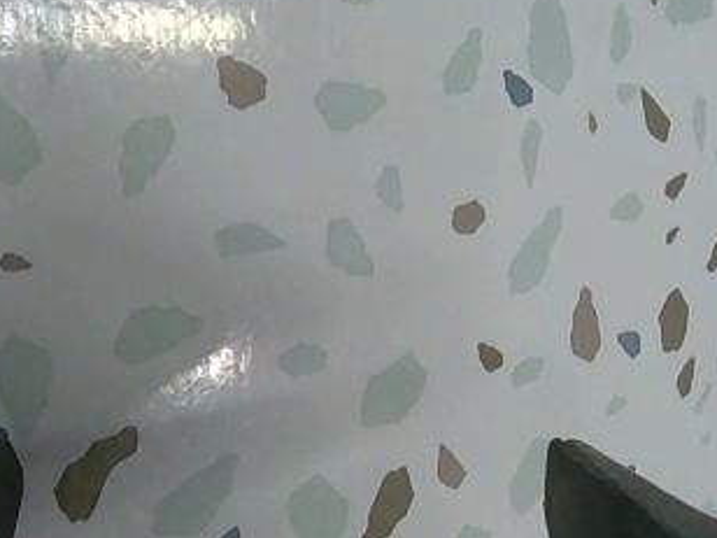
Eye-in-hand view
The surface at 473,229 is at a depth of 21 cm.
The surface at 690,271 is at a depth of 27 cm.
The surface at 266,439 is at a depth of 18 cm.
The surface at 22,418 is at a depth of 15 cm.
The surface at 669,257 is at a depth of 26 cm.
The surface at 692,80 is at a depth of 25 cm.
